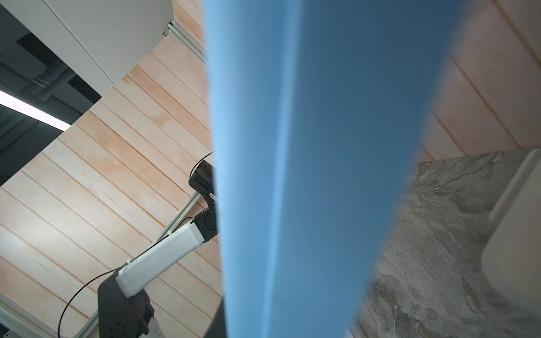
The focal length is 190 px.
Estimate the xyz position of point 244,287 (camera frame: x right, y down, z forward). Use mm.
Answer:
(-4, 39, 65)

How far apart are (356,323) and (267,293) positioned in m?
0.47

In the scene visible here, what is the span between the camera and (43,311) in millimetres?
606

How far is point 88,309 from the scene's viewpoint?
0.64 metres

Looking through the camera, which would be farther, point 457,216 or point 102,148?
point 102,148

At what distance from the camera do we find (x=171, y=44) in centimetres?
80.8

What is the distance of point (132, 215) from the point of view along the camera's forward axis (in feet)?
2.30

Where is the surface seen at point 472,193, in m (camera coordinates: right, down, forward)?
(0.424, 0.052, 0.371)

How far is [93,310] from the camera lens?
640mm

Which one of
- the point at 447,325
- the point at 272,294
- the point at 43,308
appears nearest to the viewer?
the point at 272,294

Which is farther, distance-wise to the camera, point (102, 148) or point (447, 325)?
point (102, 148)

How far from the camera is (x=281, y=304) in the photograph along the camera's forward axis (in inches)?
2.44

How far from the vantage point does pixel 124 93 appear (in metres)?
0.74

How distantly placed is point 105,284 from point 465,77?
0.76 metres

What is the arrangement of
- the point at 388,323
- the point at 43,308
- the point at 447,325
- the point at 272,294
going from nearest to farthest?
the point at 272,294, the point at 447,325, the point at 388,323, the point at 43,308

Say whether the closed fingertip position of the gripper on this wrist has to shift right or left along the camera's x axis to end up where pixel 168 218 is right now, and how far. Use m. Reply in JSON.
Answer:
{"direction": "left", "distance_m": 0.342}

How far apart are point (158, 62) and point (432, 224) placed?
101.3 cm

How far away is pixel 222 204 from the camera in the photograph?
0.07 metres

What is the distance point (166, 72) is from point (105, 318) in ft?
2.54

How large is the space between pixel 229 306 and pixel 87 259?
86.0 cm

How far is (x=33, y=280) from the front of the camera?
23.97 inches

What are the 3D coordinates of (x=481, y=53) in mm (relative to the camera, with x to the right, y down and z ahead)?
(363, -170, 305)

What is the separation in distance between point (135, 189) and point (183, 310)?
46.3cm

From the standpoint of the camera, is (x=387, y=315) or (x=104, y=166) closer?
(x=387, y=315)

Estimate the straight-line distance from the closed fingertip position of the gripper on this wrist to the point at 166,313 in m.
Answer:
0.82

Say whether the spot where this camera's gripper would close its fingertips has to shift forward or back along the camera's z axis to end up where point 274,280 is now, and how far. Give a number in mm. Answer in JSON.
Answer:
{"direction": "back", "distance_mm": 34}

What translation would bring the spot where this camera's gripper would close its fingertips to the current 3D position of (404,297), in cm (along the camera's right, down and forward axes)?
(27.4, 17.7, 25.4)
